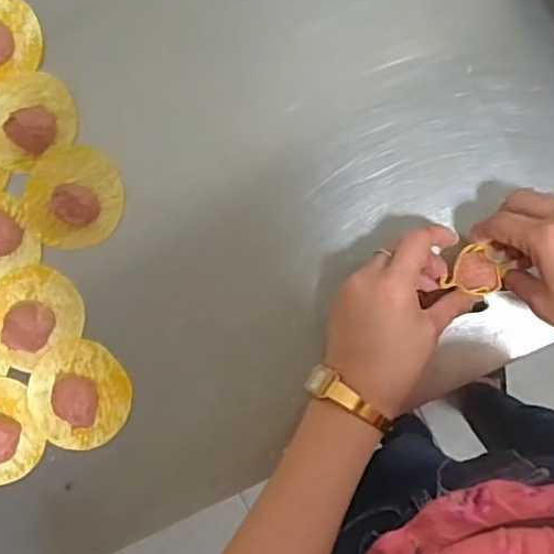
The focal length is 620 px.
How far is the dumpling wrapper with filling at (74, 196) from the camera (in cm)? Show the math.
Endpoints: (75, 144), (75, 249)
Actual span ≈ 8.3 cm
Apparent span = 249 - 144 = 105 px
Distance = focal length * actual span / apparent span = 620 * 8.3 / 105 = 49.0 cm
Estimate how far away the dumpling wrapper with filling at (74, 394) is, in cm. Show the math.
Endpoints: (79, 339), (79, 451)
Actual span ≈ 8.8 cm
Apparent span = 451 - 339 = 112 px
Distance = focal length * actual span / apparent span = 620 * 8.8 / 112 = 48.7 cm
